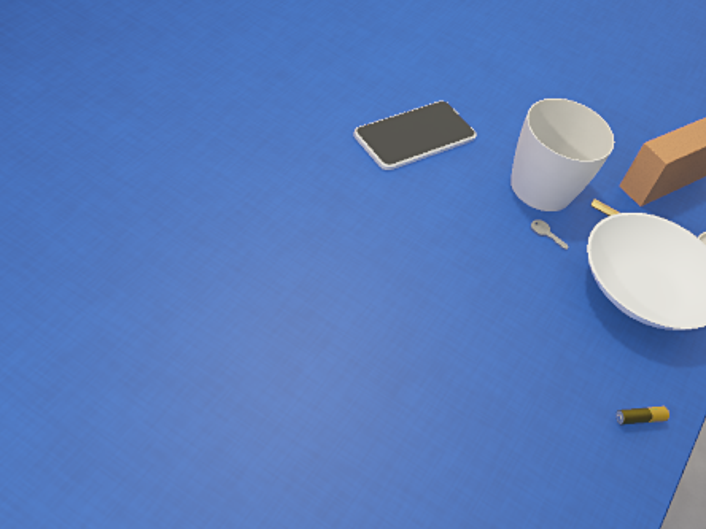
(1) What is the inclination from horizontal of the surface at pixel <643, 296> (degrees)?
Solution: ~0°
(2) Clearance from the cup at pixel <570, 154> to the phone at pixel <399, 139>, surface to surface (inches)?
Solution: ~2.3 inches
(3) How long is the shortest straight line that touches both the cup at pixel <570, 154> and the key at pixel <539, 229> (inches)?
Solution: ~0.7 inches
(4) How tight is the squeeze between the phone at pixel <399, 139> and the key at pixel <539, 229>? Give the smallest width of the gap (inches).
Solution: ~5.1 inches
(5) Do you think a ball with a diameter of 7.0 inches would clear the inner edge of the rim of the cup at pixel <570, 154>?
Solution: no
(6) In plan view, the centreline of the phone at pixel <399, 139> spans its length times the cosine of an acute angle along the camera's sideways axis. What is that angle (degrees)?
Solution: ~35°
